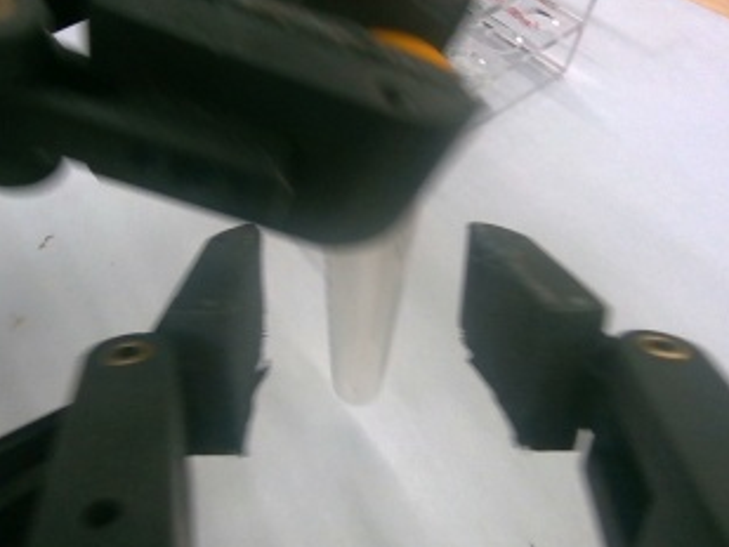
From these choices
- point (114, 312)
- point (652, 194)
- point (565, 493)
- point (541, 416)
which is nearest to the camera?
point (541, 416)

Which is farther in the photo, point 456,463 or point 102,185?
point 102,185

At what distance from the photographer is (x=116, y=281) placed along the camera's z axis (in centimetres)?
21.6

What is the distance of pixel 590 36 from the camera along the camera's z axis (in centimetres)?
29.3

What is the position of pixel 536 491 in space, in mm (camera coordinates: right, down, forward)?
(57, 73, 175)

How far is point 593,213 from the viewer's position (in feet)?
0.762

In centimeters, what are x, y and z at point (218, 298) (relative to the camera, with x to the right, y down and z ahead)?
(-2.6, 0.4, 8.8)

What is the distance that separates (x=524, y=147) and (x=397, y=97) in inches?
8.89

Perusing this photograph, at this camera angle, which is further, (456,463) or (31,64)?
(456,463)

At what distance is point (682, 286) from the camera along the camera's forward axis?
21.4 centimetres

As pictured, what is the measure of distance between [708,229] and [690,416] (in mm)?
194

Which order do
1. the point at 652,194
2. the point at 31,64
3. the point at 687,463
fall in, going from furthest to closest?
the point at 652,194
the point at 687,463
the point at 31,64

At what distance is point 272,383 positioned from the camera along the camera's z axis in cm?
19.3

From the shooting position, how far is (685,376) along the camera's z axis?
0.248 feet

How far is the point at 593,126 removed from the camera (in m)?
0.259

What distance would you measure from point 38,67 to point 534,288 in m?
0.078

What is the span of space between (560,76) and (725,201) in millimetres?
99

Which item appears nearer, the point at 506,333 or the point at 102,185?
the point at 506,333

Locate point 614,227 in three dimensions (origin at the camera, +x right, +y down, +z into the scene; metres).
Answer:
(0.107, -0.020, 0.228)

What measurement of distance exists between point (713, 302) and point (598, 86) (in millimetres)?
126

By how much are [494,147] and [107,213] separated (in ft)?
0.615

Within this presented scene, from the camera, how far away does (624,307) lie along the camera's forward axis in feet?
0.686

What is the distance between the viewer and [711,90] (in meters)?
0.270
